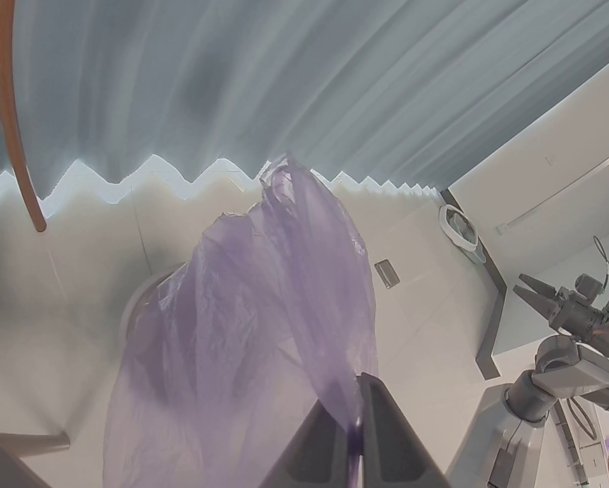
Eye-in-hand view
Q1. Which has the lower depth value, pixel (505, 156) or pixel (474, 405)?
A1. Pixel (474, 405).

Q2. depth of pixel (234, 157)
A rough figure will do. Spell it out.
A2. Eight hundred seven millimetres.

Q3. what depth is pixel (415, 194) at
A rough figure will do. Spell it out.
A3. One thousand seven hundred twenty-one millimetres.

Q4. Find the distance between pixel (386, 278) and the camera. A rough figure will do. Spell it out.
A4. One thousand twenty-five millimetres.

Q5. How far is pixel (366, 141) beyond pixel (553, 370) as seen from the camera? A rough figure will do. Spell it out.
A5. Six hundred eighty-one millimetres.

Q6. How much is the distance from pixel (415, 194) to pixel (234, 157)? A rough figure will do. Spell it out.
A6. One thousand three hundred seventy-two millimetres.

